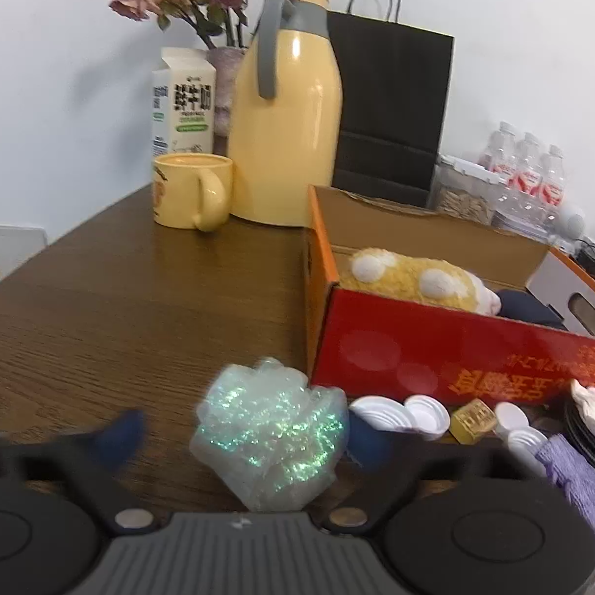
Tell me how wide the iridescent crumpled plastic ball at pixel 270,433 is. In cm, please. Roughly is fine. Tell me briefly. I'd estimate 6 cm.
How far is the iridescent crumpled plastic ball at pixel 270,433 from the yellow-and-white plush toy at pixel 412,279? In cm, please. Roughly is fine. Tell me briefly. I get 15 cm.
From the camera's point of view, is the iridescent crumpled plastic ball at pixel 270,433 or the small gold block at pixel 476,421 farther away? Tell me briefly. The small gold block is deeper.
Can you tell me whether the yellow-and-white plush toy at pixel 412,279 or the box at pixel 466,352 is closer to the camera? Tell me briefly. The box is closer.
